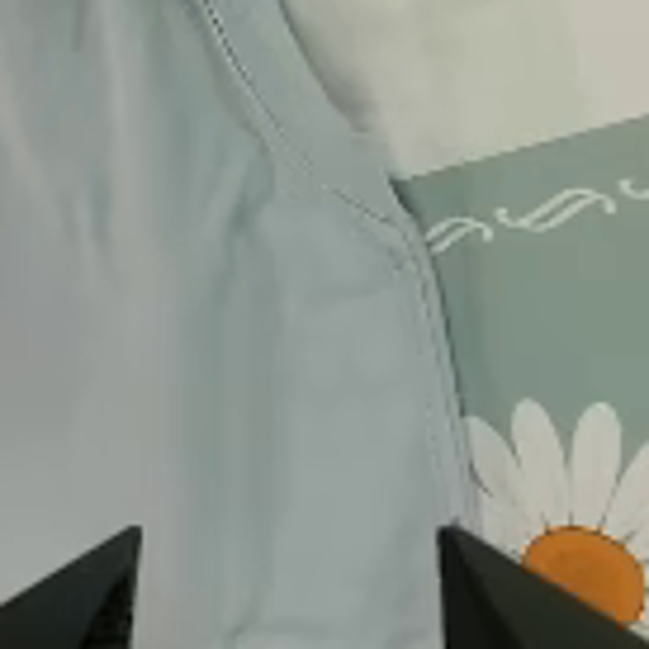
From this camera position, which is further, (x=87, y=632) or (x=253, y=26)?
(x=253, y=26)

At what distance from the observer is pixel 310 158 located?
33.4 centimetres

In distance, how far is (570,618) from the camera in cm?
15.2

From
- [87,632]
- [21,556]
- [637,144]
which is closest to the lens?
[87,632]

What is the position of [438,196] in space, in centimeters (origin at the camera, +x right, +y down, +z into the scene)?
(3.3, -3.7, 31.8)

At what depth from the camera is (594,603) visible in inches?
13.21

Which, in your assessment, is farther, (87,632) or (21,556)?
(21,556)

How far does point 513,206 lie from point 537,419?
64mm

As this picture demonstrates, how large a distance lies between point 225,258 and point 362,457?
80mm

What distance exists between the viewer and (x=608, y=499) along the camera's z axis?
32.2cm

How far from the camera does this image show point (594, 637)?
0.14 metres

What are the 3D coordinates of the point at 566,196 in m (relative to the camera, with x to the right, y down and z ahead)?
(0.066, -0.035, 0.302)

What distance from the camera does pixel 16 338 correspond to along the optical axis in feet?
1.35

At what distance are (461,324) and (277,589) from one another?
0.421 ft

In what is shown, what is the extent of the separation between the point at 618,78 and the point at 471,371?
0.09 metres

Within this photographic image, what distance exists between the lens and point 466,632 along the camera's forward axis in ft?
0.58

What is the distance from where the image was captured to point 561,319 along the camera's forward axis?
31.2 cm

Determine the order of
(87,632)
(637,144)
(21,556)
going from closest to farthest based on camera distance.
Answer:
1. (87,632)
2. (637,144)
3. (21,556)

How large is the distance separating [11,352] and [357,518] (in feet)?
0.50

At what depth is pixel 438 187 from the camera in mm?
317

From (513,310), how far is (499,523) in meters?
0.07

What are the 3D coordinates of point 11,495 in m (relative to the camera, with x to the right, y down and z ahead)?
(-0.127, 0.069, 0.436)

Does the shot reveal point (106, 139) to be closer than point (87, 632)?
No
